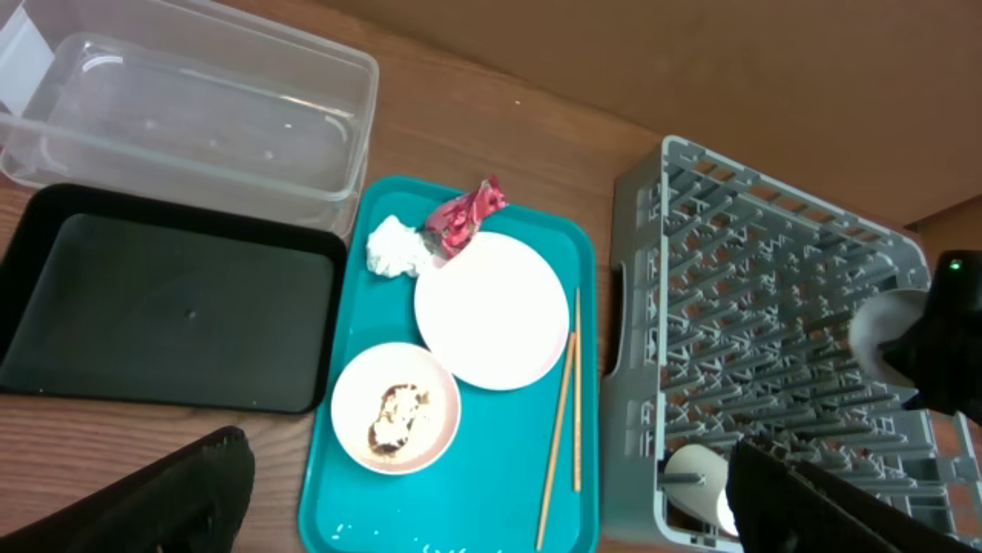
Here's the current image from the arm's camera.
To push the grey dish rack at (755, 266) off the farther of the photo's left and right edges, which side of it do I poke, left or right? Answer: right
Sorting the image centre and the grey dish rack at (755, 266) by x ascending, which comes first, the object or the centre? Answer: the centre
